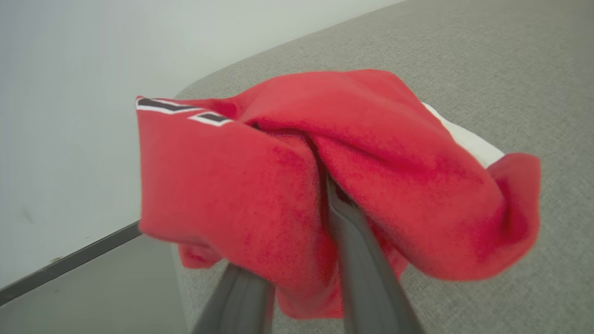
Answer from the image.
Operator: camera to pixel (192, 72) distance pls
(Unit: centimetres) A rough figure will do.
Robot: 37
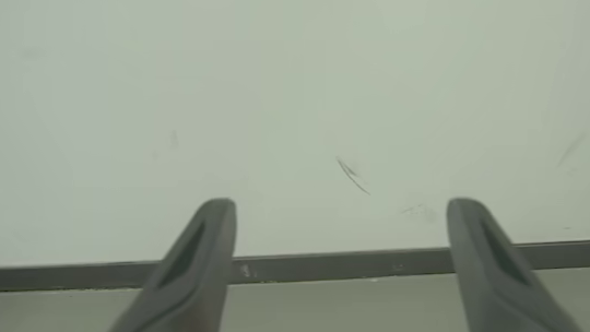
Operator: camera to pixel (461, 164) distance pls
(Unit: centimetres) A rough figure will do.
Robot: 61
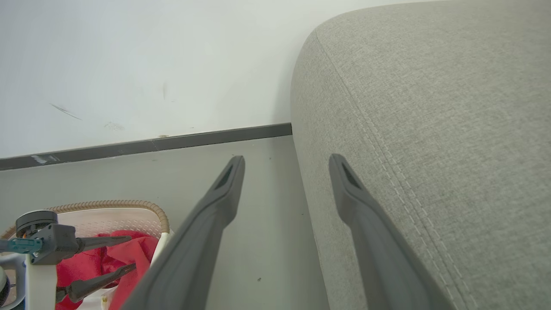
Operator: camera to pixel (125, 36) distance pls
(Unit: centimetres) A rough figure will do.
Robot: 37
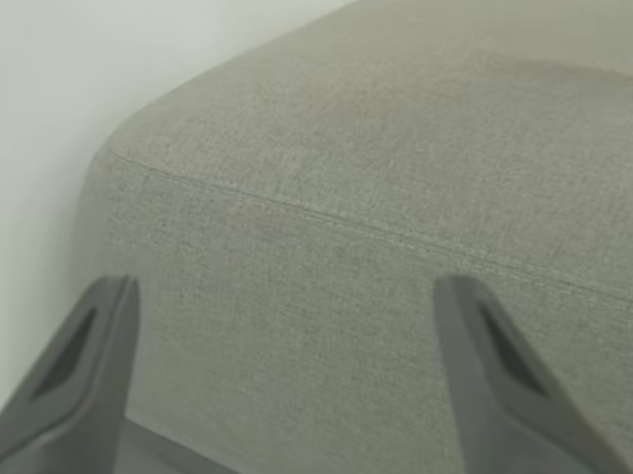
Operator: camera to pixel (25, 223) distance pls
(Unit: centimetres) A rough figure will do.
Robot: 57
